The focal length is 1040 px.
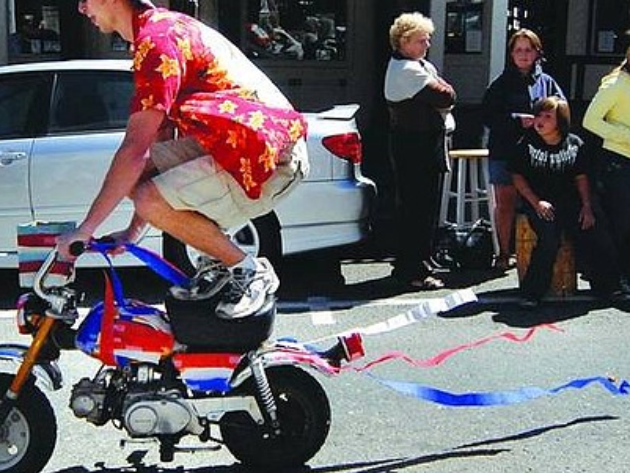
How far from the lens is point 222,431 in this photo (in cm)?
414

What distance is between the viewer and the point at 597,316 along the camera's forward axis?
6560 mm

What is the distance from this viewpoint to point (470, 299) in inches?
185

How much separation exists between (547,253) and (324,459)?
113 inches

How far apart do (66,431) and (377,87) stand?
9384 mm

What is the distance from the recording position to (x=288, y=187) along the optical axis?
405cm

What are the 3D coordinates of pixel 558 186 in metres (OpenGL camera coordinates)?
(1.62, 0.33, -6.82)

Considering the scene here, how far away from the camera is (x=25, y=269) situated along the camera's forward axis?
157 inches

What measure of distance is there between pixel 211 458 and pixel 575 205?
343 centimetres

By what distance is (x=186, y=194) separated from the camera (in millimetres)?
3914

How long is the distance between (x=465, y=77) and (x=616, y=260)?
7.97 meters

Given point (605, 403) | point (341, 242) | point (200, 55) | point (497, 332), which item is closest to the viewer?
point (200, 55)

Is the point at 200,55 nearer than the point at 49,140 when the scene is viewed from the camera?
Yes

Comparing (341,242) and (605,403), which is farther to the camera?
(341,242)

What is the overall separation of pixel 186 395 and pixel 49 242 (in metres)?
0.78

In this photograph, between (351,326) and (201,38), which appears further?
(351,326)

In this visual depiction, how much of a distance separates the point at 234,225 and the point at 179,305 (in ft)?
1.23

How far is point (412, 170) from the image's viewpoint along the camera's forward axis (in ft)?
23.7

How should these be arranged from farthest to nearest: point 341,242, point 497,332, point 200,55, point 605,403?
point 341,242 > point 497,332 > point 605,403 > point 200,55

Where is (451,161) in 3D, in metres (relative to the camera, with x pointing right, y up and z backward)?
(1.13, 0.62, -8.52)

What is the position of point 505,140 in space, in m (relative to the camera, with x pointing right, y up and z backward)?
(1.35, 0.68, -7.32)

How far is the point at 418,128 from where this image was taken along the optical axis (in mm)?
7128

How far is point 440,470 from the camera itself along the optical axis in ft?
14.1
